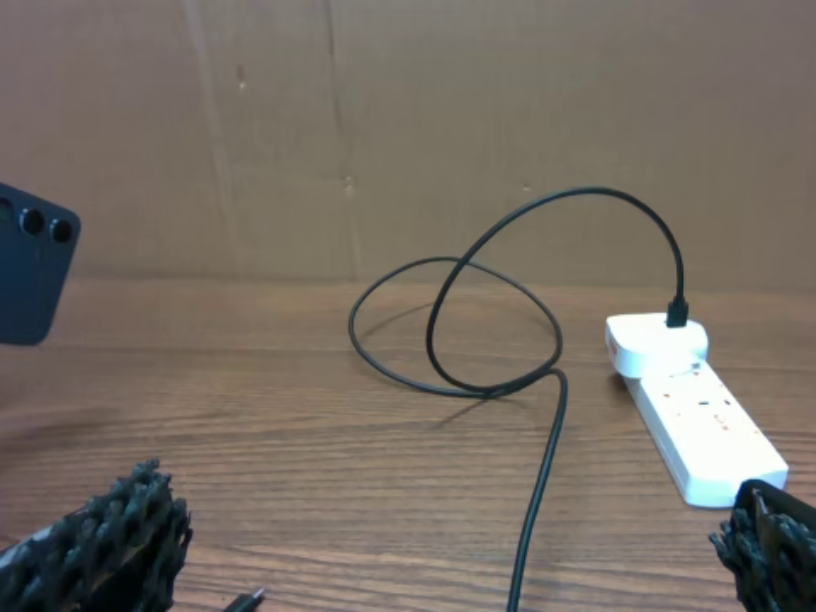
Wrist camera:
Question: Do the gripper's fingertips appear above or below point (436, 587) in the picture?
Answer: The gripper's fingertips appear above point (436, 587) in the picture.

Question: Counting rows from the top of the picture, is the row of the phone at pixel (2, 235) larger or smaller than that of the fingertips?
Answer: The row number is smaller for the phone at pixel (2, 235).

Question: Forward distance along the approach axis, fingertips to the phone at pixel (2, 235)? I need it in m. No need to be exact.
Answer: The phone at pixel (2, 235) is 0.18 metres ahead.

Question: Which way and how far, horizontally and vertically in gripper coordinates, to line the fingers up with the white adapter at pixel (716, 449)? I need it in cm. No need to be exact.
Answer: Shift 15 centimetres right and 15 centimetres down.

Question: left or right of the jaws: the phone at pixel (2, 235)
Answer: Going by the photo, left.

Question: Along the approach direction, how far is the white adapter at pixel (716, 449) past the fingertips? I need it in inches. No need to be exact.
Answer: 8 inches or so.

